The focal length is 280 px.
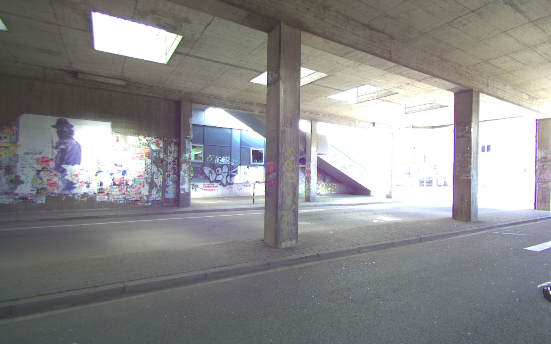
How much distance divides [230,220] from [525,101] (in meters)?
12.4

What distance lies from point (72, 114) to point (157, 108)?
116 inches

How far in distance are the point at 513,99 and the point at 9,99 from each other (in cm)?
1792

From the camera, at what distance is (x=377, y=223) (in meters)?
7.91

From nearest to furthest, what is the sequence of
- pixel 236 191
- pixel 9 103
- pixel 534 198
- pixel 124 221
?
pixel 124 221, pixel 9 103, pixel 534 198, pixel 236 191

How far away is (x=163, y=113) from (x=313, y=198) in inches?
347

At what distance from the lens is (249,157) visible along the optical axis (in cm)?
1799

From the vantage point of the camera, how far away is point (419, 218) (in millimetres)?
8697

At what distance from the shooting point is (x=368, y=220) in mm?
8834

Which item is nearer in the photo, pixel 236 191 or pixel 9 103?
pixel 9 103

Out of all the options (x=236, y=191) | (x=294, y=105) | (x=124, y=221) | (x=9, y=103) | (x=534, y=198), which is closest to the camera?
(x=294, y=105)

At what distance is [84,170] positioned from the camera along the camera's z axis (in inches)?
417

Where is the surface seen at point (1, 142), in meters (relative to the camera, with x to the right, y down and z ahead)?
(-9.20, -1.00, 9.40)

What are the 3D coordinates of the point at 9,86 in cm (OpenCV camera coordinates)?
(-899, -283, 947)

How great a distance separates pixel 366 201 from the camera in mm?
16880

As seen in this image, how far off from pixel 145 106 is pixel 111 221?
17.1 feet

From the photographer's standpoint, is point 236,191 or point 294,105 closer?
point 294,105

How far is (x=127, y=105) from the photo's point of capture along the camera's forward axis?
11.3 m

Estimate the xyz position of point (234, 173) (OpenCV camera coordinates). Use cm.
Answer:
(-265, -7, 1748)

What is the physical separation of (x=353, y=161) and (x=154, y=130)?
15.9 meters

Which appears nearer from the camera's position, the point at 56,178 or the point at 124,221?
the point at 124,221

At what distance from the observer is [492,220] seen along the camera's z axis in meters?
8.78

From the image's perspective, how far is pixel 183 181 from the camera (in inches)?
483
